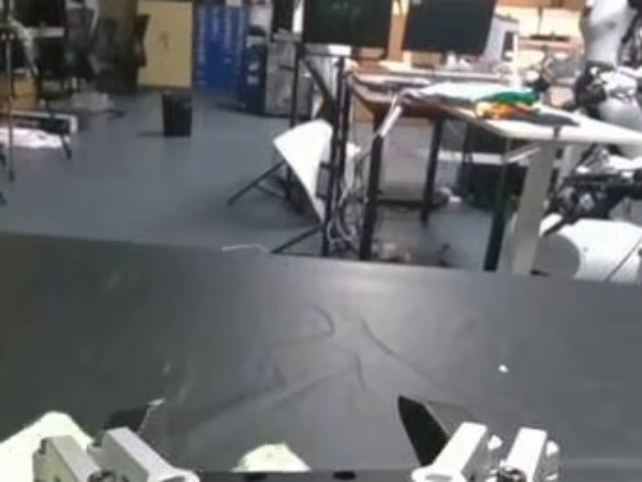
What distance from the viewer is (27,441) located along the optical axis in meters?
0.32

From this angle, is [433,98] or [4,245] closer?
[4,245]

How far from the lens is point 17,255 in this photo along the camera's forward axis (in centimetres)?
57.0

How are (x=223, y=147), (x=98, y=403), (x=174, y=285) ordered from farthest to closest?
(x=223, y=147) > (x=174, y=285) > (x=98, y=403)

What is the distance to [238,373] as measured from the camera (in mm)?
421

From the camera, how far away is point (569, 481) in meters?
0.36

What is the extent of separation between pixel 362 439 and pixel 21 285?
327mm

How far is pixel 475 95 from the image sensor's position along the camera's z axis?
72.85 inches

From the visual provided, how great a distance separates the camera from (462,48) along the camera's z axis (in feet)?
12.61

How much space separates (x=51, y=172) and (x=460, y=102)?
9.356ft

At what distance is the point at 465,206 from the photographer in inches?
150.02

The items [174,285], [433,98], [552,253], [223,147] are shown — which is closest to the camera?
[174,285]

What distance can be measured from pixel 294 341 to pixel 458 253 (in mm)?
2663

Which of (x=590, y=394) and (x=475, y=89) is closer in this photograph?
(x=590, y=394)

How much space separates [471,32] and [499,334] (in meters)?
3.65

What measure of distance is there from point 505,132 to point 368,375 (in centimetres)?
117.3

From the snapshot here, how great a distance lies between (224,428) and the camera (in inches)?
14.38

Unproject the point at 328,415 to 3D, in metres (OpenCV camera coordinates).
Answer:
(0.004, 0.110, 0.389)

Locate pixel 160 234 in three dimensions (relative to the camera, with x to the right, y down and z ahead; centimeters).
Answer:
(-77.5, -3.1, 293.8)

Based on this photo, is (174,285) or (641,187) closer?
(174,285)

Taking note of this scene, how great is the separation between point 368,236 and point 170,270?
181.9 cm

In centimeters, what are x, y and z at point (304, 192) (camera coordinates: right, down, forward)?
(-10.7, -27.1, 358.6)

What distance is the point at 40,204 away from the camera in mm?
3184
